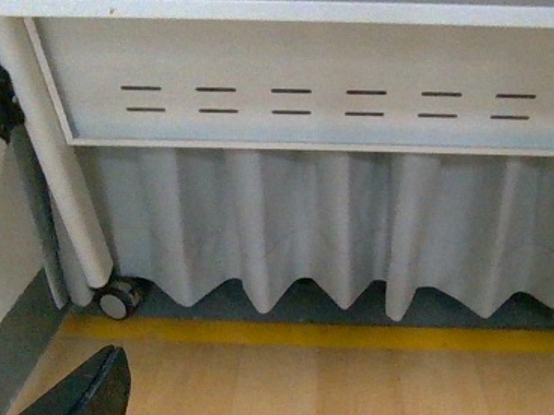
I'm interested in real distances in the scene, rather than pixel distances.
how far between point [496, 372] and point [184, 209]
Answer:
50.1 cm
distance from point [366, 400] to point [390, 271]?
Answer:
18.9 cm
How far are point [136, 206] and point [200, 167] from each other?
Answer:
11.9 cm
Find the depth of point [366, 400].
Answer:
80.3 cm
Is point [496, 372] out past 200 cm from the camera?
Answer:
no
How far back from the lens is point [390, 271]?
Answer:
87.7 cm
